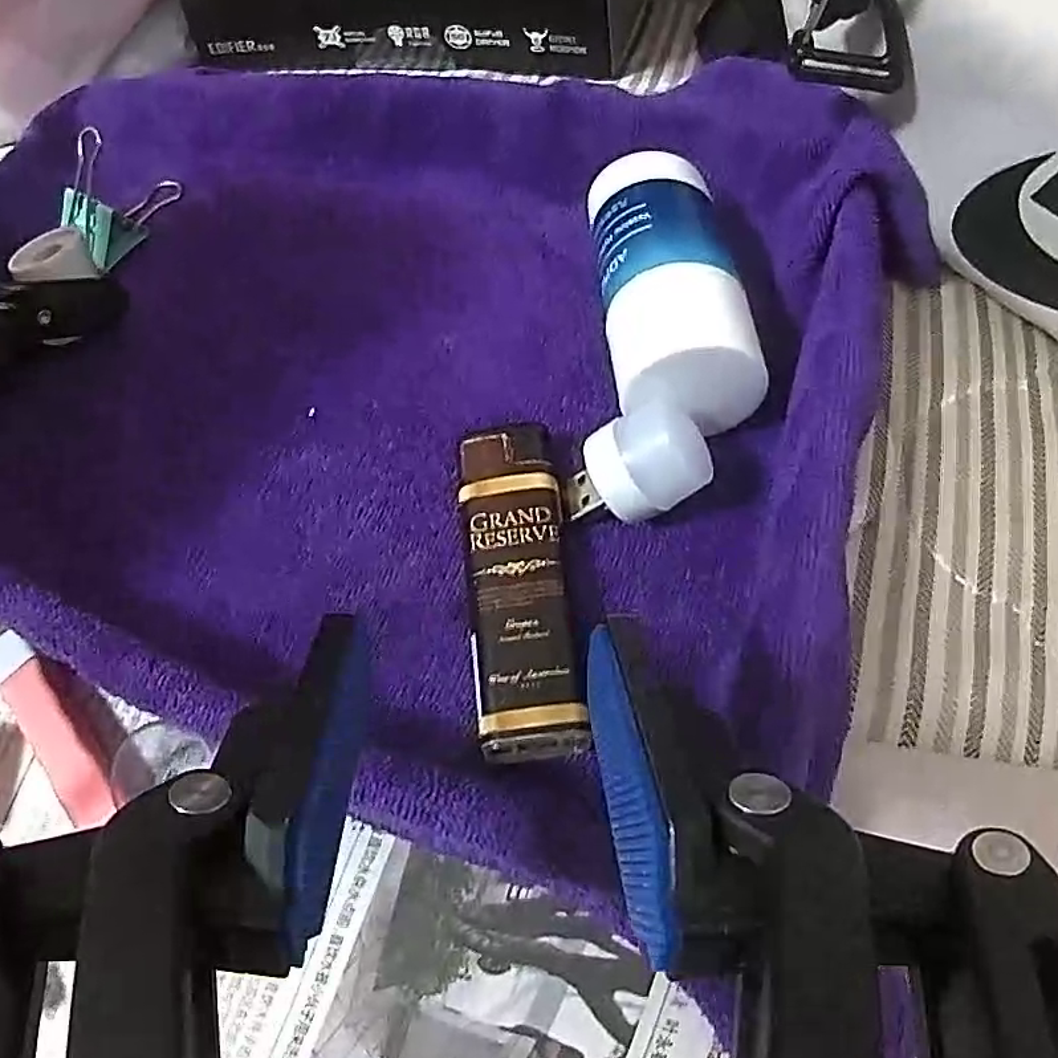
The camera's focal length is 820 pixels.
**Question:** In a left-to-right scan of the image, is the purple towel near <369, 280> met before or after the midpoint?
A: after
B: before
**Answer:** B

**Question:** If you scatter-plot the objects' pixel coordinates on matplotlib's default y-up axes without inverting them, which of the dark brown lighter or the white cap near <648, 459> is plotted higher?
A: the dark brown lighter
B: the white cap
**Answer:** A

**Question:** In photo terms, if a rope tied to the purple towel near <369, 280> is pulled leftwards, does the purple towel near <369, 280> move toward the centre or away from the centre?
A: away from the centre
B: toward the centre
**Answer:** A

